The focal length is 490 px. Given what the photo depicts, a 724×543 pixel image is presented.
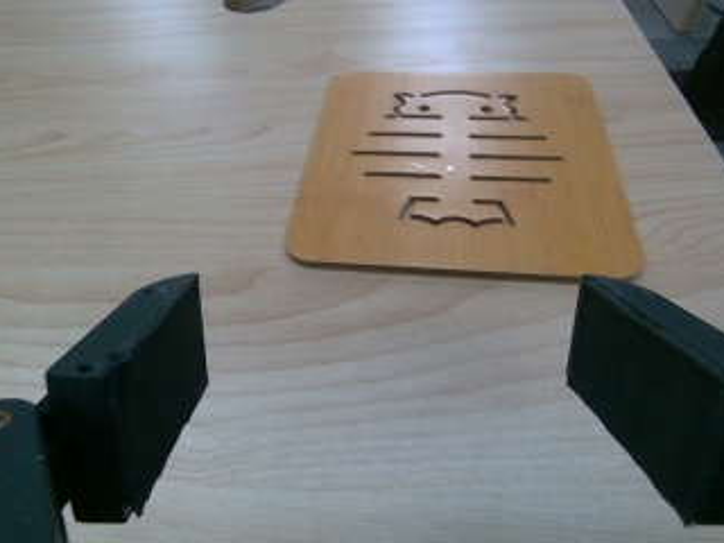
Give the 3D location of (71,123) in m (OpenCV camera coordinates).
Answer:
(-0.167, -0.085, 0.275)

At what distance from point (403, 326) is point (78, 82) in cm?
27.0

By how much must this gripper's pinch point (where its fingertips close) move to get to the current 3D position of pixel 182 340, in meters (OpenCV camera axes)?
(-0.036, 0.003, -0.030)

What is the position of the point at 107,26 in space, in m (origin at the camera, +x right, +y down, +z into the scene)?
(-0.186, -0.179, 0.350)

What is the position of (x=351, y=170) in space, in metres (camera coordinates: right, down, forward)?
(-0.005, -0.047, 0.229)

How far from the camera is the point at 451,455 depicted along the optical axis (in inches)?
5.97

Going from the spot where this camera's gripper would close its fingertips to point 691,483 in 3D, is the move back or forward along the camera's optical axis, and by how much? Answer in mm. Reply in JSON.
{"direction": "back", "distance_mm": 44}

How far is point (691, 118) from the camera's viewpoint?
24.6cm

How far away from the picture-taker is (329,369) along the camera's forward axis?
0.561 ft

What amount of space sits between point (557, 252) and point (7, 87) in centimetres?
34.1

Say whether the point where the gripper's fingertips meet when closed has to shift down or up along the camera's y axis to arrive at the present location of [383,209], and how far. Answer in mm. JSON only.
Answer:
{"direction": "up", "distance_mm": 35}

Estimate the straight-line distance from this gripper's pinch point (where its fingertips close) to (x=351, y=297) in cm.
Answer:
7.7

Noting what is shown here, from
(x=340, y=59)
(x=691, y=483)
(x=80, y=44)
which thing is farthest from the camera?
(x=80, y=44)

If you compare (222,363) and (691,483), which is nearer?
(691,483)

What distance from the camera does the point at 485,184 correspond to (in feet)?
0.71

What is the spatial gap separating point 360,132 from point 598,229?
11.9 cm

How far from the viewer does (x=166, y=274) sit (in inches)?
7.92

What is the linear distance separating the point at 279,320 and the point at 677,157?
0.636 feet

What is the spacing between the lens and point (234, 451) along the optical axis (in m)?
0.15

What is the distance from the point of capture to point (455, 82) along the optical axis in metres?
0.27

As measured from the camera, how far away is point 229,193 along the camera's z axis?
0.23m

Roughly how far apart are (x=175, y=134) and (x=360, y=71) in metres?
0.11

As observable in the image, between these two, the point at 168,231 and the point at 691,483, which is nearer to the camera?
the point at 691,483

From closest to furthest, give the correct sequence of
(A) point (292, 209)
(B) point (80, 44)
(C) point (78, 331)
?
(C) point (78, 331) < (A) point (292, 209) < (B) point (80, 44)

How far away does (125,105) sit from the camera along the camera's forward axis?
0.28 m

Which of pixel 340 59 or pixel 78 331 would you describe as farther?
pixel 340 59

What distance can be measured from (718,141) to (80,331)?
1431 millimetres
